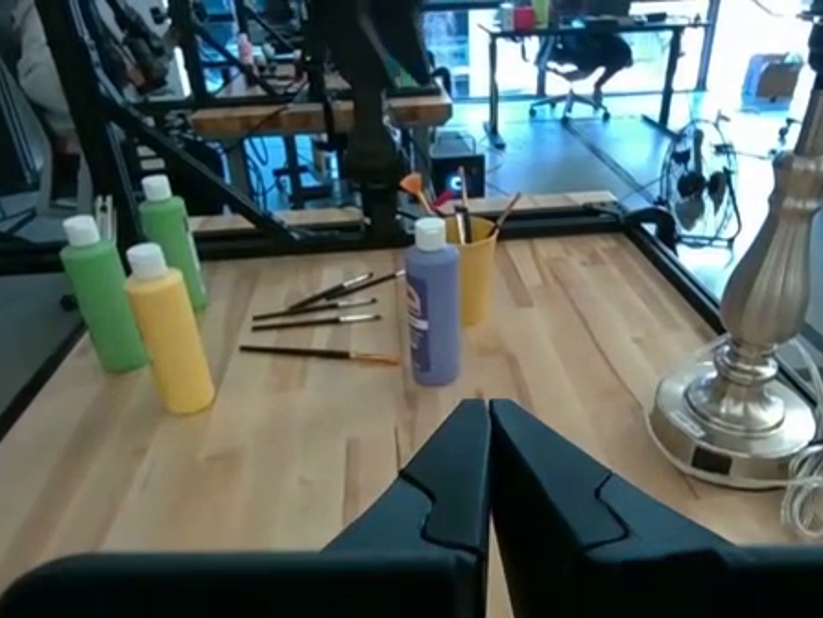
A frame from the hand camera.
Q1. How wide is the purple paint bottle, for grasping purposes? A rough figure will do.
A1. Somewhere near 5cm.

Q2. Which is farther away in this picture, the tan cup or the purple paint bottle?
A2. The tan cup is farther.

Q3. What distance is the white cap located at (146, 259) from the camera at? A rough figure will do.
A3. Looks like 50cm.

